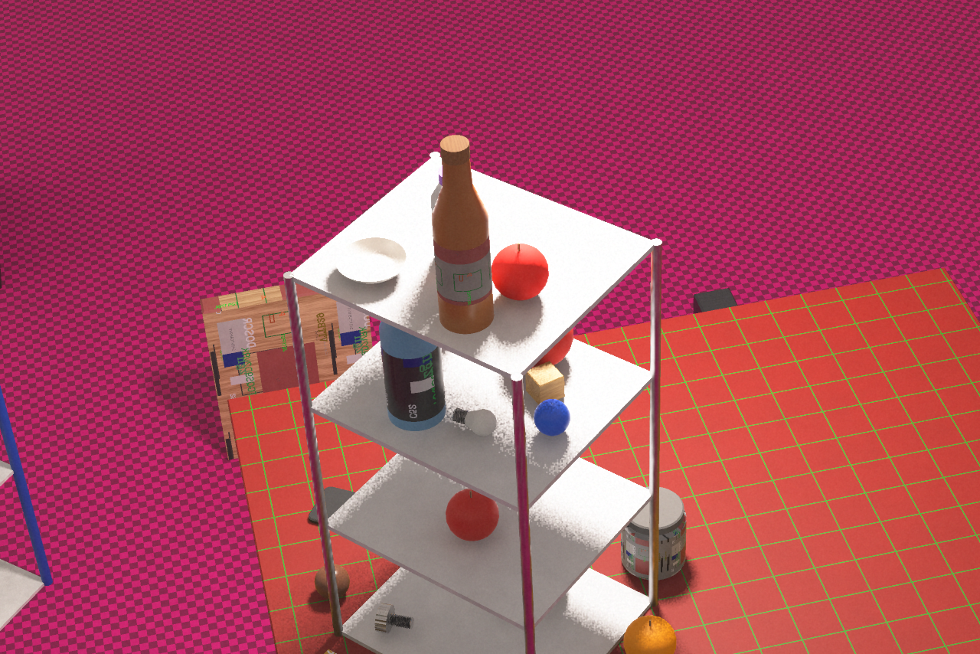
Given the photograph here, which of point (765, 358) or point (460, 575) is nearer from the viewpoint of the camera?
point (460, 575)

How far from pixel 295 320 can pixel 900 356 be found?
1107 mm

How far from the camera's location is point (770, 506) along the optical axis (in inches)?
112.71

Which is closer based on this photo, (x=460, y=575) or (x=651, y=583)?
(x=460, y=575)

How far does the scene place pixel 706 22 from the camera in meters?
5.428

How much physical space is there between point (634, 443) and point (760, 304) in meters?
0.368

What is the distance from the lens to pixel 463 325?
2230 millimetres

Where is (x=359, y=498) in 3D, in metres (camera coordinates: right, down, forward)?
(-0.166, 0.217, 2.619)

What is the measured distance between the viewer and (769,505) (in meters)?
2.864

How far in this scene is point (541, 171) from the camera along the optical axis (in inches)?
195.21

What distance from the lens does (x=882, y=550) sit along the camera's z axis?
279.0 centimetres

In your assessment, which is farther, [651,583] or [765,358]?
[765,358]

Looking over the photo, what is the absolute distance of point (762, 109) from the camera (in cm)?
511.1

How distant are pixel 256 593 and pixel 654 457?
5.197ft

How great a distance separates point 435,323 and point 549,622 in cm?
61.7

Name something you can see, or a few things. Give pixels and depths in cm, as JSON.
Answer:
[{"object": "ball", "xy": [340, 580], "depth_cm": 274.1}]

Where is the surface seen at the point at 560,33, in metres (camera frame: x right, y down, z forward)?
(0.186, -0.770, 5.420)

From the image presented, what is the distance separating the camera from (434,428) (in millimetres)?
2418
